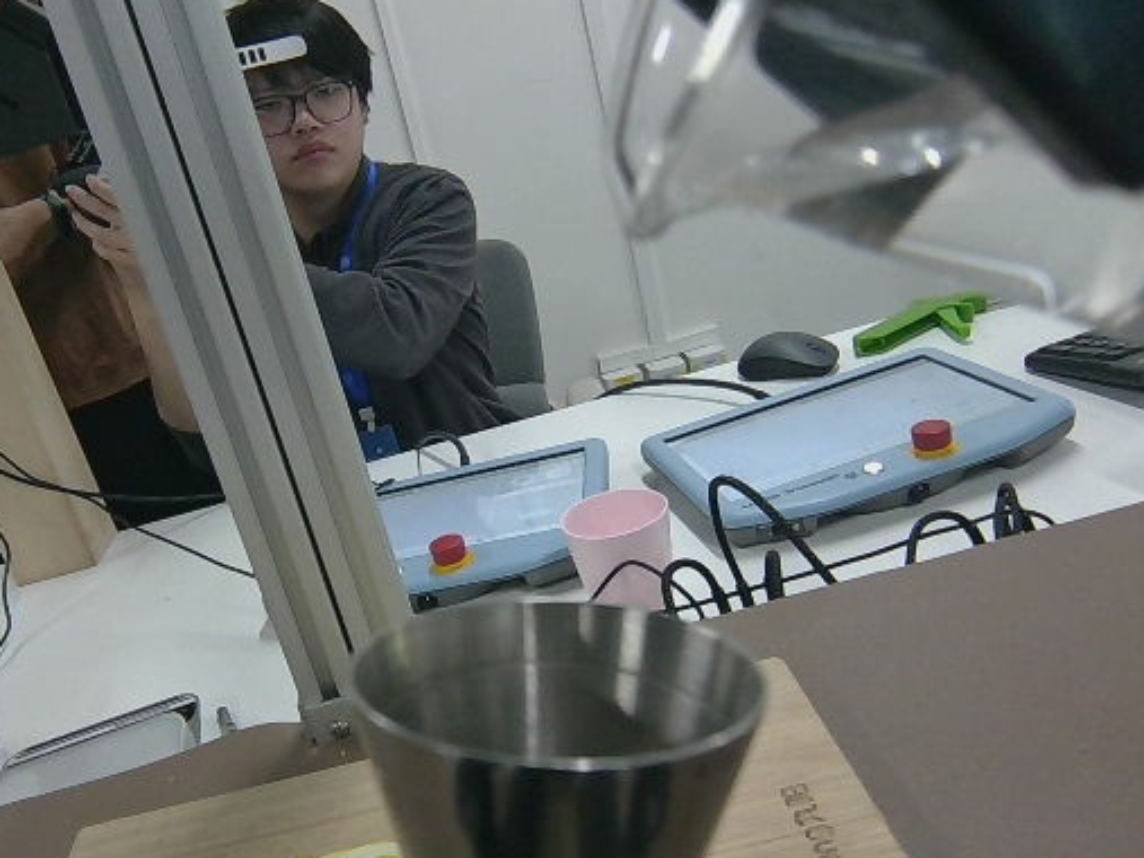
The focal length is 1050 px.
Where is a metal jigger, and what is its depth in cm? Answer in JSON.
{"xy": [578, 712], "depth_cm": 12.7}
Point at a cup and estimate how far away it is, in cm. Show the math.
Pixel: (612, 527)
Edge pixels: (569, 548), (671, 548)
Size in pixels = 671 − 569 = 102 px
True size ≈ 6.9 cm
Distance from the camera = focal length × true size ÷ size in pixels = 1050 × 6.9 ÷ 102 = 71.0 cm
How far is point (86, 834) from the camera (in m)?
0.48
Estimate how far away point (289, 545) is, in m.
0.48
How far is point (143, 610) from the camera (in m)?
1.01
